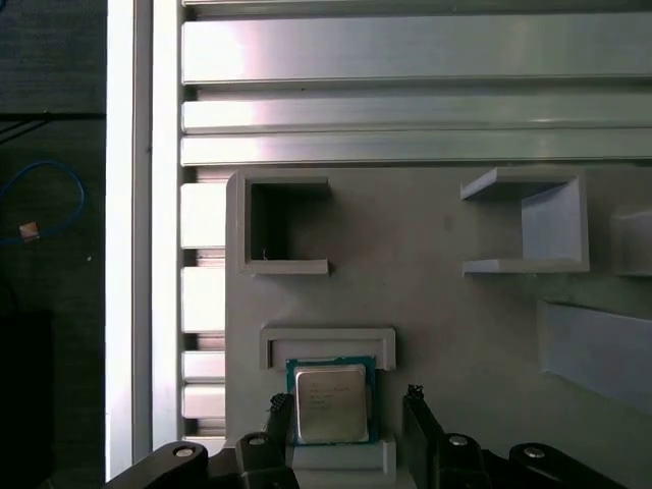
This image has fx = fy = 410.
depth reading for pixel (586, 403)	18 cm
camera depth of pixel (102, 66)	108 cm
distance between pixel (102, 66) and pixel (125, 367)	116 cm
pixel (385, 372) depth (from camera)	18 cm
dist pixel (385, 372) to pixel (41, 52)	135 cm
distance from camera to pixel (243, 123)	19 cm
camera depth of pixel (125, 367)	19 cm
